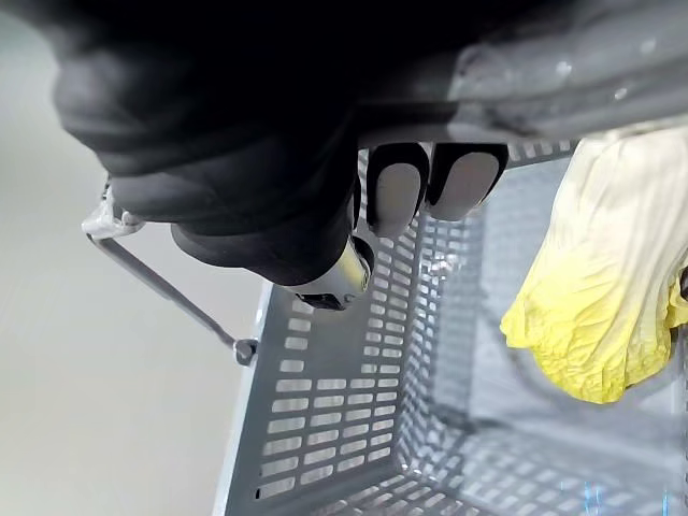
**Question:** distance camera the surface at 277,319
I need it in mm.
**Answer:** From the viewpoint of this photo, the surface at 277,319 is 212 mm away.

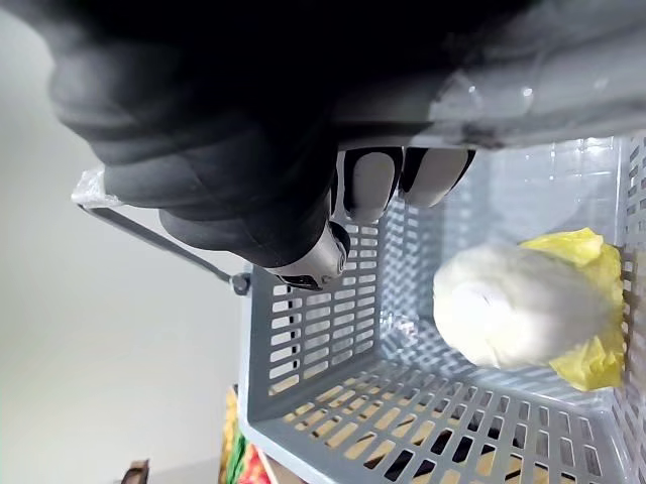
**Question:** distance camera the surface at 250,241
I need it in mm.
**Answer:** From the viewpoint of this photo, the surface at 250,241 is 73 mm away.

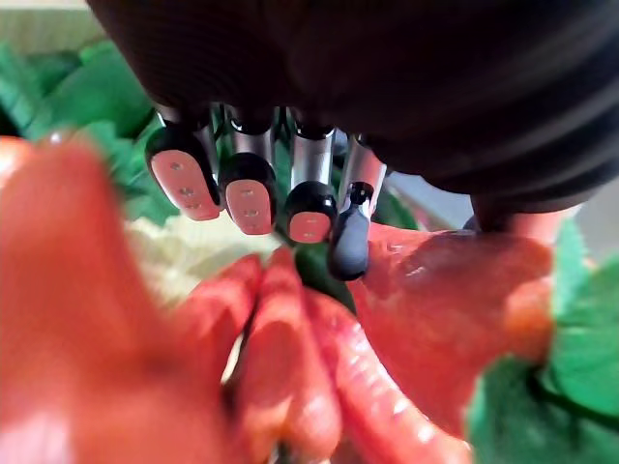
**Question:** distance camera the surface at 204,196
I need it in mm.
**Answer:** From the viewpoint of this photo, the surface at 204,196 is 112 mm away.

